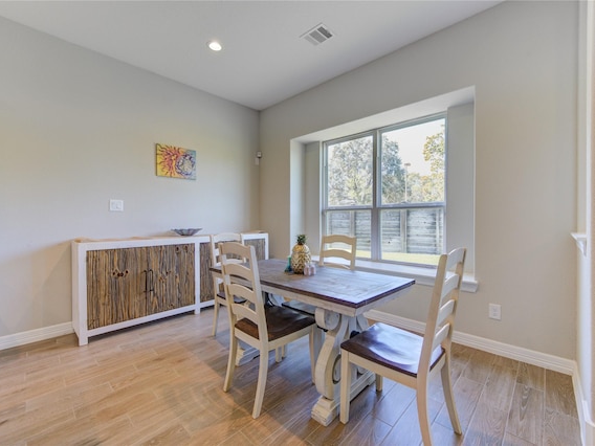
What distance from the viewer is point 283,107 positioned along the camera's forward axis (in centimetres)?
394

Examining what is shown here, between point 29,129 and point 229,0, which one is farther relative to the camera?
point 29,129

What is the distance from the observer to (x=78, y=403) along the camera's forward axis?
163 cm

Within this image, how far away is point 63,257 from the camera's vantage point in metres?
2.61

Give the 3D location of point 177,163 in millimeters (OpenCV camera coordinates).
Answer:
(-1508, -746, 3365)

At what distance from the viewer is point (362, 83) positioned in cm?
301

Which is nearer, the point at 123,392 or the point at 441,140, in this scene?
the point at 123,392

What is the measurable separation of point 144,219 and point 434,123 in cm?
344

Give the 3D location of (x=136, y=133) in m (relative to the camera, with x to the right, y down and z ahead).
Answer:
(-1.83, -1.02, 3.06)

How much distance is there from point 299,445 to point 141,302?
84.5 inches

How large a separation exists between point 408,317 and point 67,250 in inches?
135

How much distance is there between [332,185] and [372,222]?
2.81ft

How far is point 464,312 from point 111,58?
432 cm

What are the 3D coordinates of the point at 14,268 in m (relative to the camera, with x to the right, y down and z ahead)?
(-2.50, 0.40, 2.38)

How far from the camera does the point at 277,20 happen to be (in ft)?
7.50

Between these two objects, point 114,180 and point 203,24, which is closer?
point 203,24

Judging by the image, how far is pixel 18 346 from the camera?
236cm

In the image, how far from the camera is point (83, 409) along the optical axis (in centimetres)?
158

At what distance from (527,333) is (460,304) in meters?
0.47

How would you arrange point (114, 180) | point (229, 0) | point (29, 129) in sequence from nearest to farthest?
point (229, 0) < point (29, 129) < point (114, 180)

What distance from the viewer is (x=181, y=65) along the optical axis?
3.00m

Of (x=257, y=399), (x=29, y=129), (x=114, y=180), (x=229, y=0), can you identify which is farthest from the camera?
(x=114, y=180)

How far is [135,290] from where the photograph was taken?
106 inches
